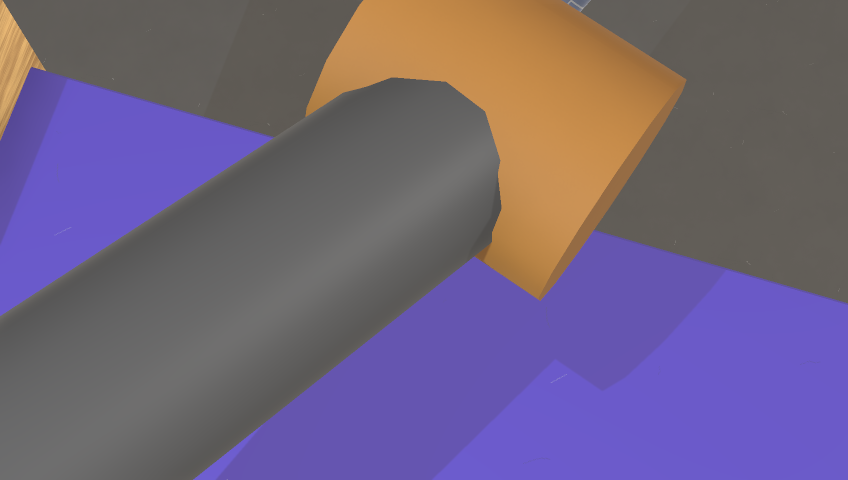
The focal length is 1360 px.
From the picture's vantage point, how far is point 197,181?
103.8 centimetres

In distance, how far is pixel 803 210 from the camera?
1.682 meters

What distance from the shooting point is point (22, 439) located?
392mm

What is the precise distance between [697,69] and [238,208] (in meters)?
1.359

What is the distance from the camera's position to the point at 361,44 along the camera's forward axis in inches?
19.89

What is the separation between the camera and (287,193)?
1.500 ft

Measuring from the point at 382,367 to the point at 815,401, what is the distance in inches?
12.54

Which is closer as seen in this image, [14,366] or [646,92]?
[14,366]

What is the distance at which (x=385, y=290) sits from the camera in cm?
47.1

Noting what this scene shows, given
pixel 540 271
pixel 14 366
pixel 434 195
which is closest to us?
pixel 14 366

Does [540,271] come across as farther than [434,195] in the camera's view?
Yes

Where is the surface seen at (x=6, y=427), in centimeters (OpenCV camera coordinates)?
(-12.0, 5.4, 39.3)

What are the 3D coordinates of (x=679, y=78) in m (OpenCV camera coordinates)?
(0.098, -0.062, 0.525)

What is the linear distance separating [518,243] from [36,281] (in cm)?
60.1

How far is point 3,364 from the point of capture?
0.405 meters

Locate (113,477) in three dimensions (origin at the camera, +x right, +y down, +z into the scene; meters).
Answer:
(-0.093, 0.071, 0.408)

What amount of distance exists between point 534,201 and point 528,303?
20.68 inches

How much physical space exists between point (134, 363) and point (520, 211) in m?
0.159

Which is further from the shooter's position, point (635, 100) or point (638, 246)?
point (638, 246)

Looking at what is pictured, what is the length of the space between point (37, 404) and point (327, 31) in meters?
1.375

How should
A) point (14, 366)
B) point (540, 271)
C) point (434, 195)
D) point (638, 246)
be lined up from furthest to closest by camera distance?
point (638, 246) → point (540, 271) → point (434, 195) → point (14, 366)

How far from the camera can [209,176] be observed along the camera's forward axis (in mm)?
1039

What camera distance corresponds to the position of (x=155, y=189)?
1036mm
